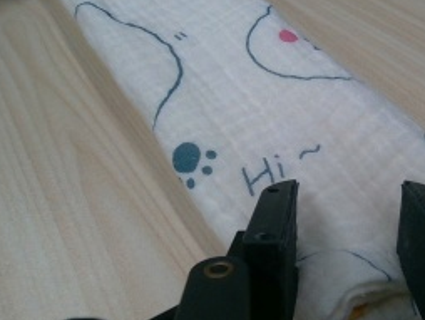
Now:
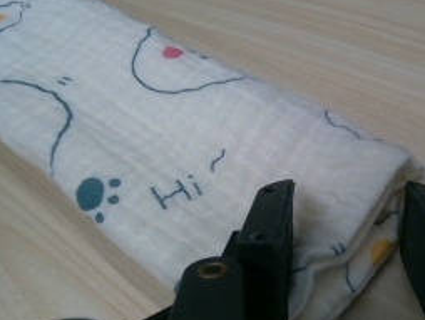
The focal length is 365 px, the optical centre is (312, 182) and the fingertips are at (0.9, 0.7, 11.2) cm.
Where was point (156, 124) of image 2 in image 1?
[257, 99]
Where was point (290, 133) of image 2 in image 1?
[388, 147]
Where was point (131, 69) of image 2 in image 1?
[245, 42]
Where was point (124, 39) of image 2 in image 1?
[244, 11]
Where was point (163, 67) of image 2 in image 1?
[276, 48]
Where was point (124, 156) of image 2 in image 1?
[222, 128]
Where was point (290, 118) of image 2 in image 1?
[391, 131]
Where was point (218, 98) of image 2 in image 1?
[324, 93]
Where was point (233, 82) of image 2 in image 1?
[341, 81]
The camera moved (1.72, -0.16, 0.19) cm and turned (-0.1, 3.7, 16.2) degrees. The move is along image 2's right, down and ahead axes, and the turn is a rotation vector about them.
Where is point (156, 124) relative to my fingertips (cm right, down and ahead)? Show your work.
Match in image 1: (257, 99)
Lens distortion: small
With the camera's turn undone = (257, 99) rotated by (0.1, -3.7, -16.2) degrees = (211, 119)
Shift in x = 211 - 156 = 55 px
Pixels from centre = 211 - 312 = -101 px
Depth = (focal length · move right - pixels from centre · move ahead) / shift = (365 · 1.72 - (-101) · 0.19) / 55 = (627.8 - (-19.19)) / 55 = 646.99 / 55 = 11.8 cm
Right of the camera = (x - centre x) · depth / focal length = (156 - 312) · 11.8 / 365 = -5.0 cm
Down from the camera = (y - centre y) · depth / focal length = (124 - 182) · 11.8 / 365 = -1.9 cm
From the fingertips = (right, down, depth) - fingertips = (-5.0, -1.9, 11.8) - (0.9, 0.7, 11.2) = (-5.9, -2.6, 0.6) cm
Between the fingers? no
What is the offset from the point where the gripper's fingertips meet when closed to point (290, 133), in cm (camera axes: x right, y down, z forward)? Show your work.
Match in image 1: (388, 147)
Lens distortion: small
With the camera's turn undone = (388, 147) rotated by (0.1, -3.7, -16.2) degrees = (351, 130)
Shift in x = 351 - 290 = 61 px
Pixels from centre = 351 - 312 = 39 px
Depth = (focal length · move right - pixels from centre · move ahead) / shift = (365 · 1.72 - 39 · 0.19) / 61 = (627.8 - 7.41) / 61 = 620.39 / 61 = 10.2 cm
Right of the camera = (x - centre x) · depth / focal length = (290 - 312) · 10.2 / 365 = -0.6 cm
Down from the camera = (y - centre y) · depth / focal length = (133 - 182) · 10.2 / 365 = -1.4 cm
From the fingertips = (right, down, depth) - fingertips = (-0.6, -1.4, 10.2) - (0.9, 0.7, 11.2) = (-1.5, -2.1, -1.0) cm
Between the fingers? no
